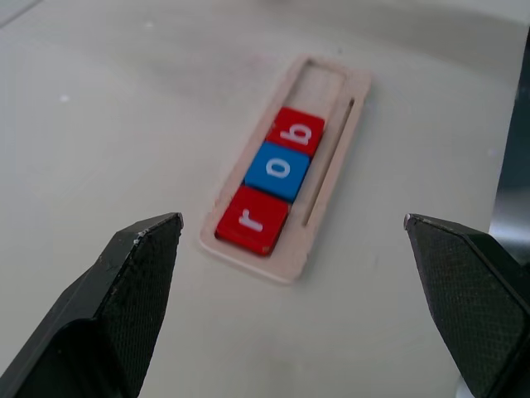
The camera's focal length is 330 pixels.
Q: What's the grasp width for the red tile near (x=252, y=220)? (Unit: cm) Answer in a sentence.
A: The red tile near (x=252, y=220) is approximately 3.1 cm in width.
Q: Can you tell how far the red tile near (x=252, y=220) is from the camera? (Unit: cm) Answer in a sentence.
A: The range from the camera to the red tile near (x=252, y=220) is 17.4 cm.
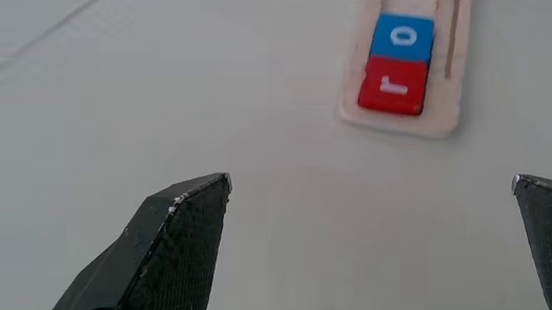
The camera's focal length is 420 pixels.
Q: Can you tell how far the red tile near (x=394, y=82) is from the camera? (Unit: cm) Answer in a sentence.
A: The range from the camera to the red tile near (x=394, y=82) is 21.4 cm.
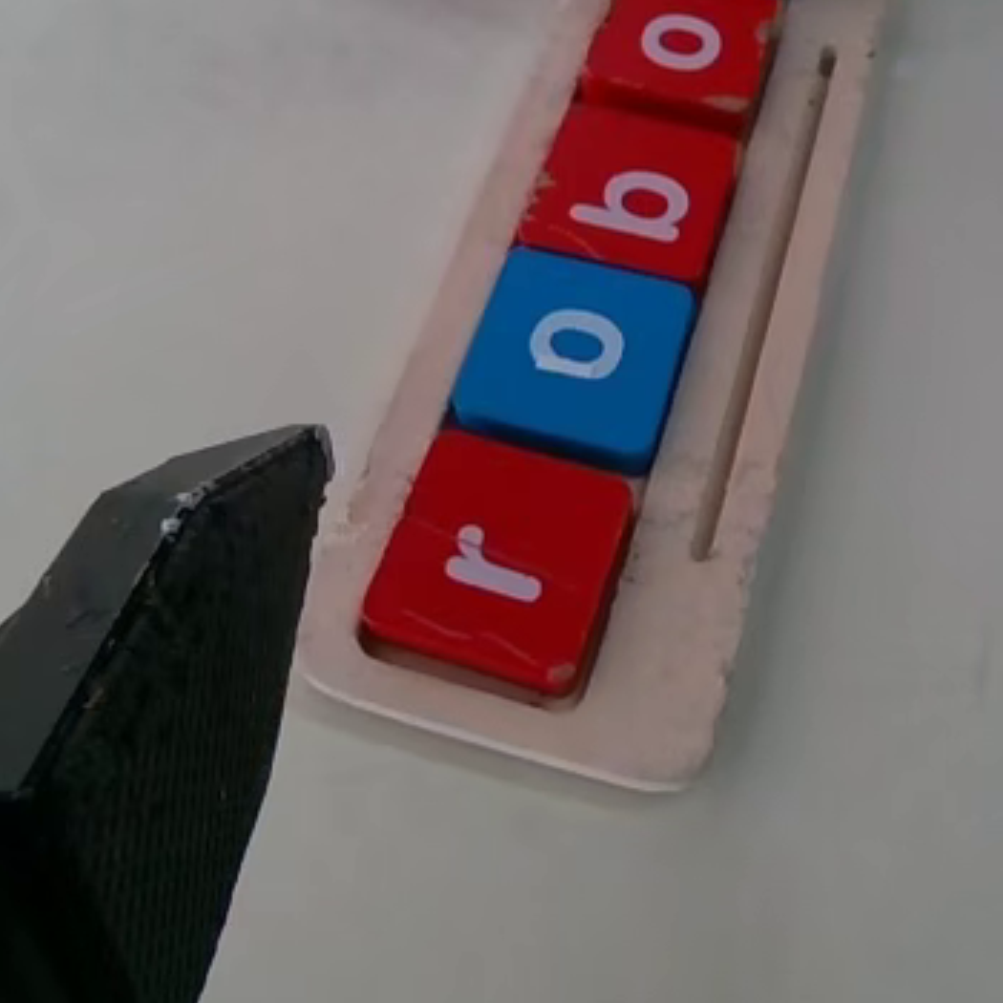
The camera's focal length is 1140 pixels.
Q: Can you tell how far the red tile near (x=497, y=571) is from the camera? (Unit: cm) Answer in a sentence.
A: The range from the camera to the red tile near (x=497, y=571) is 15.4 cm.
